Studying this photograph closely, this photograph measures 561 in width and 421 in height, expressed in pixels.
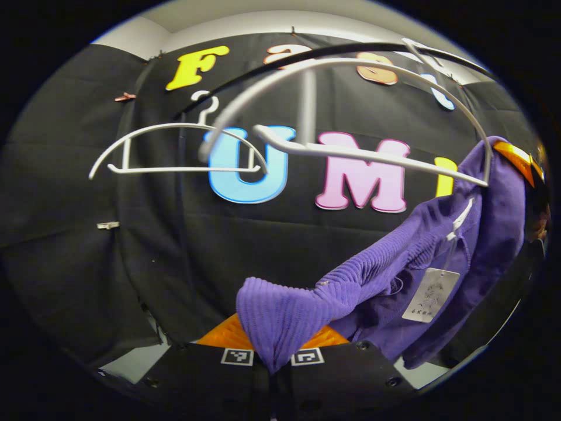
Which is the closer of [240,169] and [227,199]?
[240,169]

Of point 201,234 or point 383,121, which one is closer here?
point 383,121

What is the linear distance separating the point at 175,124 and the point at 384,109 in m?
0.687

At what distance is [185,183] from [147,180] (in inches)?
8.19

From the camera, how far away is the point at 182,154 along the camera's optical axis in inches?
14.75

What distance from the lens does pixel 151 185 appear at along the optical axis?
0.650 m

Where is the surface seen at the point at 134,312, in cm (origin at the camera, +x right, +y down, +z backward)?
(-79.6, 63.9, -63.6)

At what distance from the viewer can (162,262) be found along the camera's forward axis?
0.704 m

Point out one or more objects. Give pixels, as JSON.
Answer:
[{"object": "pale paper tag", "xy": [430, 295]}, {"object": "dark rail", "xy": [271, 65]}, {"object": "white hanger", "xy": [364, 153]}, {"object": "purple sweater", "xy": [364, 280]}]

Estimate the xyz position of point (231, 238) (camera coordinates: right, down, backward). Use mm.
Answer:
(-183, 119, -677)

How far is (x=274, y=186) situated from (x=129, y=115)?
873mm

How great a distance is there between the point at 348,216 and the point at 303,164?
0.837 ft

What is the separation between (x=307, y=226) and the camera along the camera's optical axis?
647mm

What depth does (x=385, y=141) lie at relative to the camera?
55.0cm

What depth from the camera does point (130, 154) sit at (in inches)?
24.94

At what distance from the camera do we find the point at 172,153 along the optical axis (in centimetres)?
61.8

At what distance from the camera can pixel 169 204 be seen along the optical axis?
0.660 meters

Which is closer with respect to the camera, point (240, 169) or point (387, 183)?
point (240, 169)
